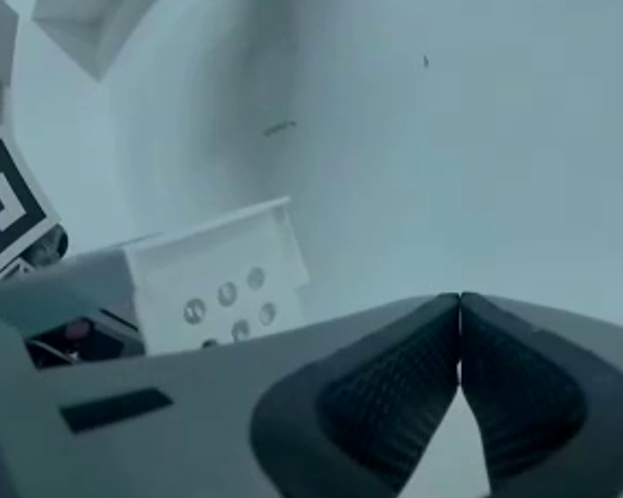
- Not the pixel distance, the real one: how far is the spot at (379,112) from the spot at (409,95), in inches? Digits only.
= 1.3
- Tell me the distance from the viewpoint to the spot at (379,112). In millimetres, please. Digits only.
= 262
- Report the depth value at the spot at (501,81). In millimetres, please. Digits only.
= 184
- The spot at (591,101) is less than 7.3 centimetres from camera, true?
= no
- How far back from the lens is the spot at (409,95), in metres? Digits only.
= 0.237
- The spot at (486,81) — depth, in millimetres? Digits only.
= 192
